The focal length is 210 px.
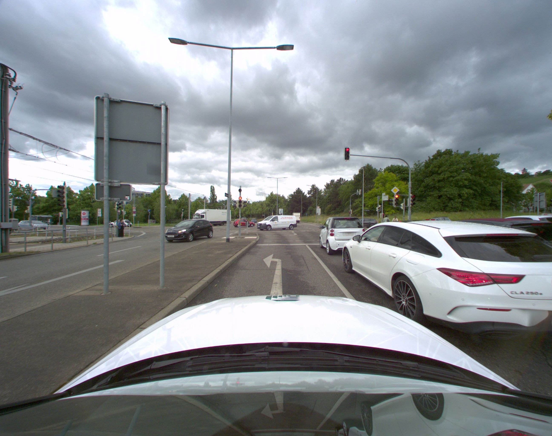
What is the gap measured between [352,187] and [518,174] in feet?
129

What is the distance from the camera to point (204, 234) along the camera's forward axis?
49.2 feet

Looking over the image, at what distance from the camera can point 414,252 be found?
9.64ft

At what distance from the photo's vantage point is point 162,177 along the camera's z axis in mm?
4151

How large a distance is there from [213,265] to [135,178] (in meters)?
2.96

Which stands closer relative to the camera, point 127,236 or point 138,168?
point 138,168

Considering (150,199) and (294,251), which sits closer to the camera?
(294,251)

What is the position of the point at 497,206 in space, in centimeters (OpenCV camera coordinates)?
(5142, -247, 4881)

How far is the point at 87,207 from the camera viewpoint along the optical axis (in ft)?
196

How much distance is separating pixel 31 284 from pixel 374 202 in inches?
2276

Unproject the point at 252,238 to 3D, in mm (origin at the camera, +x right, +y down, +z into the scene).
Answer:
(-1950, 1547, 14797)

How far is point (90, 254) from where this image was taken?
9166 millimetres

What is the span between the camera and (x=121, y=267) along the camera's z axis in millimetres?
6642

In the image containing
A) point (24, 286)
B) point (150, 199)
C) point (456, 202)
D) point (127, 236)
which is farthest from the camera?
point (150, 199)

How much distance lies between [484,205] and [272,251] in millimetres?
62009

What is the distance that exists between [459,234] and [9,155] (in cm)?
1585

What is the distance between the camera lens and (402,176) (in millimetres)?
63964

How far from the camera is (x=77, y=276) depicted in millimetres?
5591

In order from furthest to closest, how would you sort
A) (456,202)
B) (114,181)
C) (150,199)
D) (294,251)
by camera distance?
(150,199)
(456,202)
(294,251)
(114,181)

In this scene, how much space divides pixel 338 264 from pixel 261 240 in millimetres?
7851

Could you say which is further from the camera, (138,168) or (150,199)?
(150,199)

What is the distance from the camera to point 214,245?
33.9 ft

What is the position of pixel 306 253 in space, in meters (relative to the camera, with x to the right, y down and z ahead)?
(1.13, 1.51, 8.65)
